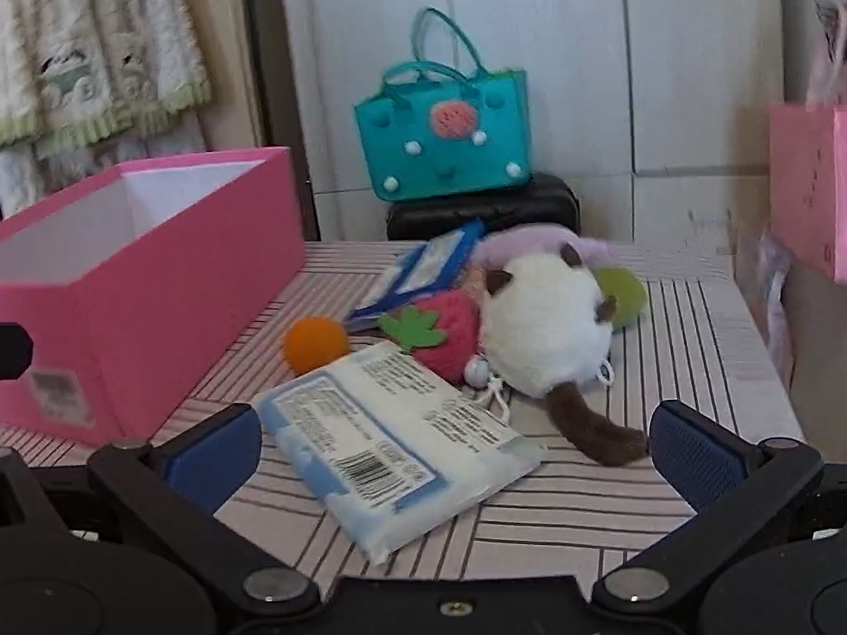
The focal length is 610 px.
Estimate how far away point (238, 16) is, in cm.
129.6
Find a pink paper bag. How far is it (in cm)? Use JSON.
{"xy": [823, 189], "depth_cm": 82.8}
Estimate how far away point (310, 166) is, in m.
1.322
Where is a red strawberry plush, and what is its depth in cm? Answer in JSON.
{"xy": [436, 330], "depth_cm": 35.0}
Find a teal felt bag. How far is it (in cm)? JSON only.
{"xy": [445, 130], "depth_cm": 105.9}
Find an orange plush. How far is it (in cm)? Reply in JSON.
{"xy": [318, 341], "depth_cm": 36.1}
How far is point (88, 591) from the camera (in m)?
0.049
